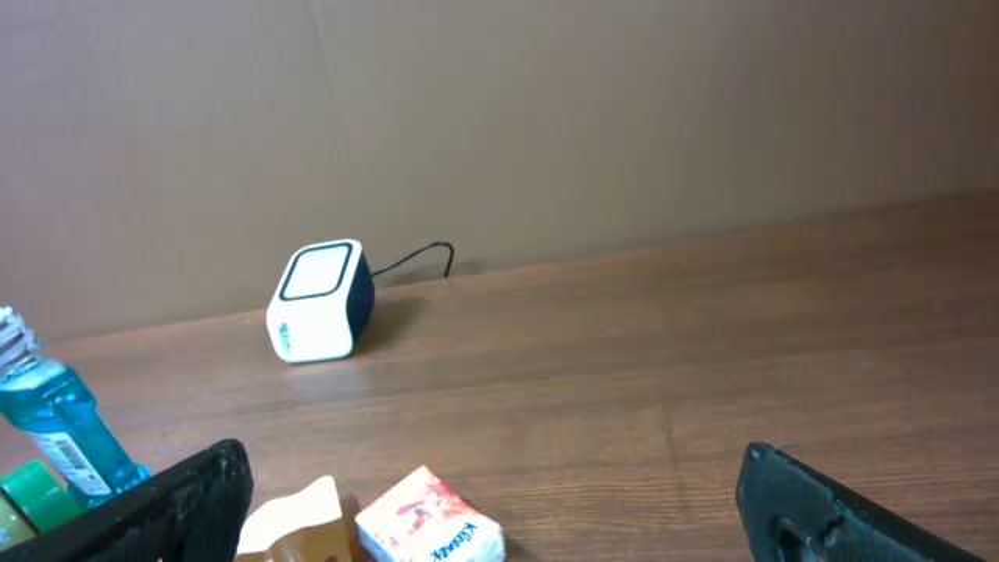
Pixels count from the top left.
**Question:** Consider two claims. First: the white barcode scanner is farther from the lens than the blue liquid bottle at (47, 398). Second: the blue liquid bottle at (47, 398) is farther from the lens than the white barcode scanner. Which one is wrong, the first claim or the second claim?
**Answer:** The second claim

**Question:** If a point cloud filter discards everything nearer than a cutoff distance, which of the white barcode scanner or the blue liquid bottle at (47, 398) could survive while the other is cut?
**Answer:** The white barcode scanner

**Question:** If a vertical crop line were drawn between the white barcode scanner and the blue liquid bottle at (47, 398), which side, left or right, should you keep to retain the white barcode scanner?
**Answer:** Right

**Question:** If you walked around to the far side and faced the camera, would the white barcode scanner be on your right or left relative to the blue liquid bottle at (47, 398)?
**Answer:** Left

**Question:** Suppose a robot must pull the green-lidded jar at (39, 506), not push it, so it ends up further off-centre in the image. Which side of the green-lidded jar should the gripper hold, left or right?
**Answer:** Left

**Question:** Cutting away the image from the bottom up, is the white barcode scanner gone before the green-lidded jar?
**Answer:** No

